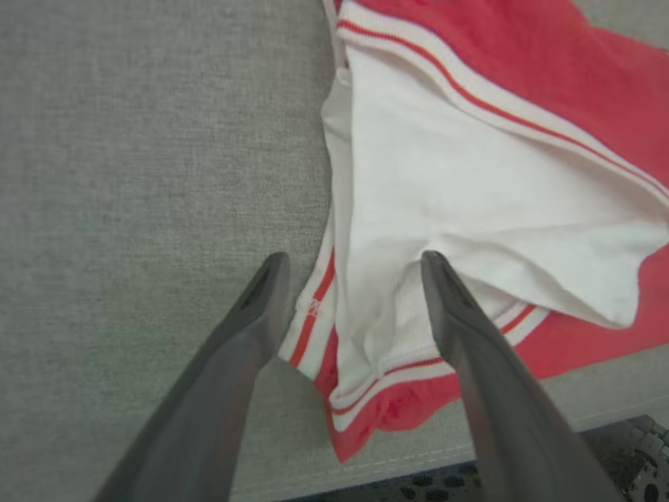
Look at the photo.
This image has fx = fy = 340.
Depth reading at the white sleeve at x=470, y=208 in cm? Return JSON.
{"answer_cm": 13.6}
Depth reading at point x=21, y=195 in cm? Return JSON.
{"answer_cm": 10.8}
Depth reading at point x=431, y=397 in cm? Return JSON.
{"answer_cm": 13.3}
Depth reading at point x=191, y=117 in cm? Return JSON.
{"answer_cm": 12.0}
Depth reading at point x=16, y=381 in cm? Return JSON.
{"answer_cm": 10.8}
